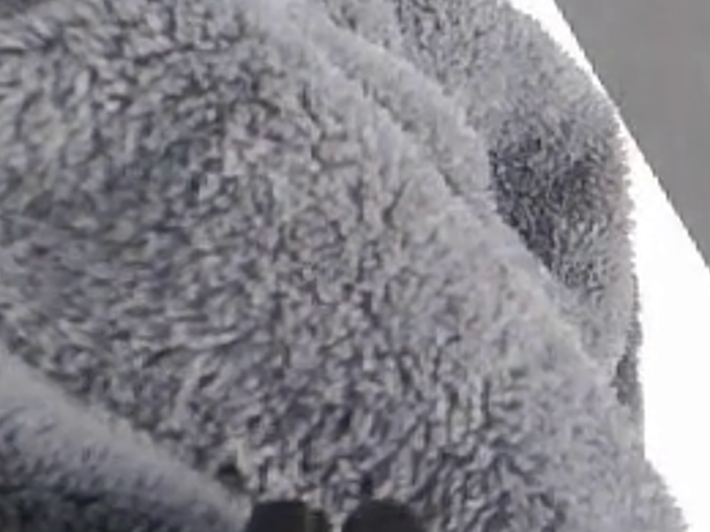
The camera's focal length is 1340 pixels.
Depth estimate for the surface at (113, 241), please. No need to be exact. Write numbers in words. fourteen centimetres
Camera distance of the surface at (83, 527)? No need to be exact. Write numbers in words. thirteen centimetres
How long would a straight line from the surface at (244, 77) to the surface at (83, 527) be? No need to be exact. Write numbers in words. five centimetres
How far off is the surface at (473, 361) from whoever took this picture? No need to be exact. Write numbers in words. fourteen centimetres
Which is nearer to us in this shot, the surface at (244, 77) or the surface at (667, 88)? the surface at (244, 77)
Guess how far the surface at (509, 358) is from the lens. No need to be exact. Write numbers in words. fifteen centimetres
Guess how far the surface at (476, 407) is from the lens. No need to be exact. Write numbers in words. fourteen centimetres
